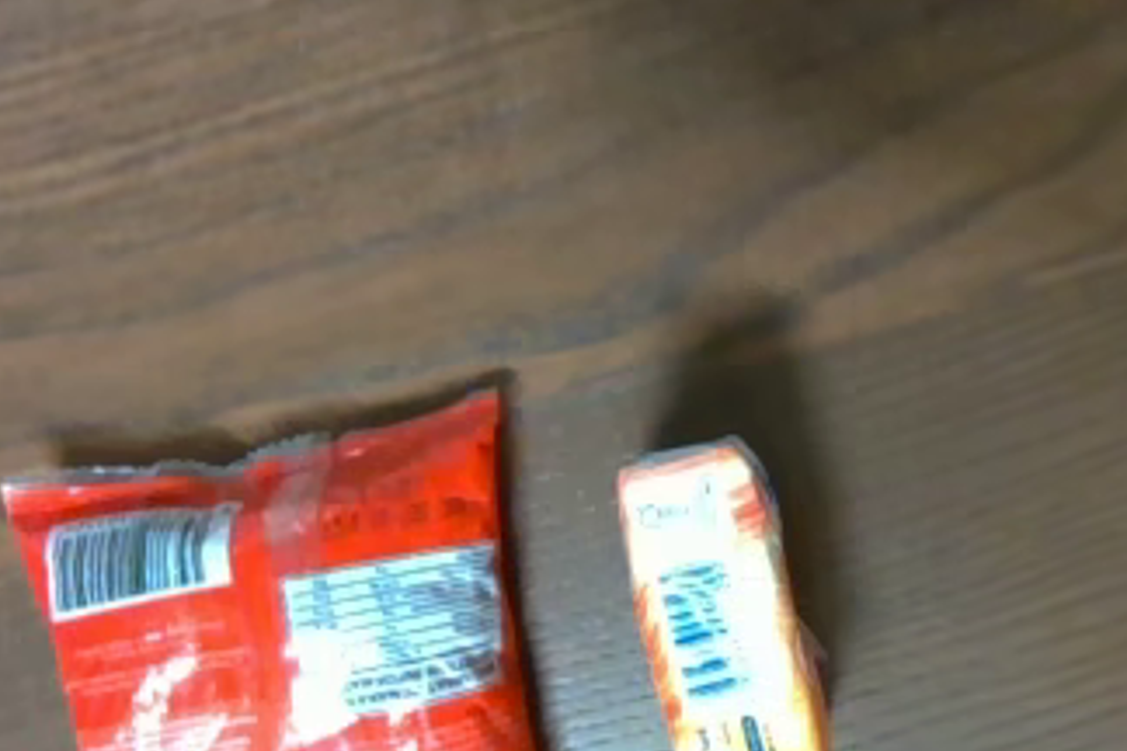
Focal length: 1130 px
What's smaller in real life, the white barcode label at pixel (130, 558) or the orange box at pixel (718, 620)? The white barcode label.
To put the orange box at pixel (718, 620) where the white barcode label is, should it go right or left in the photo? Left.
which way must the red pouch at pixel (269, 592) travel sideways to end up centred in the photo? Right.
